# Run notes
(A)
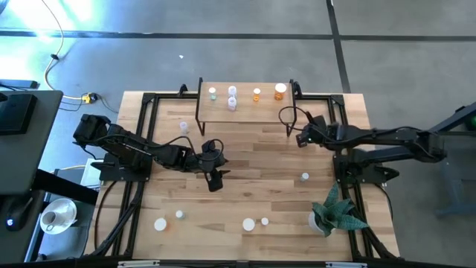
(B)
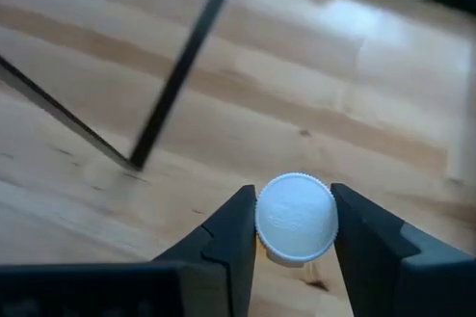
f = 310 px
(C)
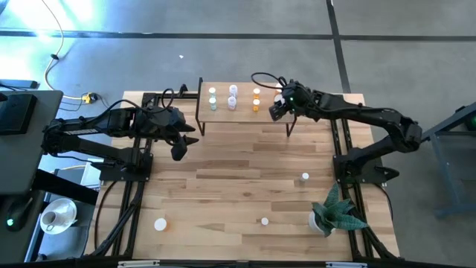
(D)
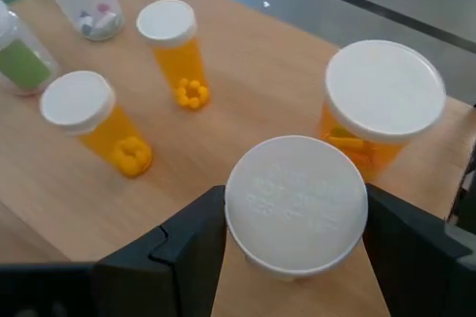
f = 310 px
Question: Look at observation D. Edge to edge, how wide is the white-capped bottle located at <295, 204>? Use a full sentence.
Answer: A gripper closing on the white-capped bottle located at <295, 204> needs an opening of about 4.3 cm.

